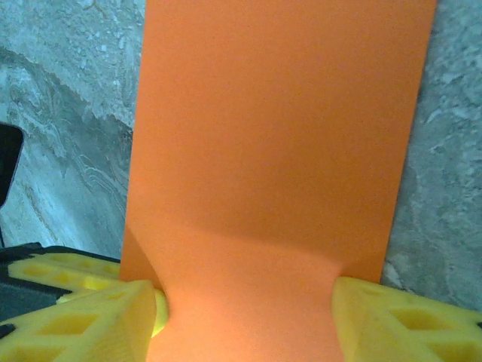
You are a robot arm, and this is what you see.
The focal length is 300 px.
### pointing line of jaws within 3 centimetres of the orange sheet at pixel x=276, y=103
no

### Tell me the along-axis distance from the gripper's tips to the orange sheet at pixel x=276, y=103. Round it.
2 centimetres

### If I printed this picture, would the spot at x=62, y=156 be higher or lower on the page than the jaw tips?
higher

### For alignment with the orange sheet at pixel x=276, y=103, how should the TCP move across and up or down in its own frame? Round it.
1 centimetre right and 6 centimetres up

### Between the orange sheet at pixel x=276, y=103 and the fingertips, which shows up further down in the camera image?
the fingertips

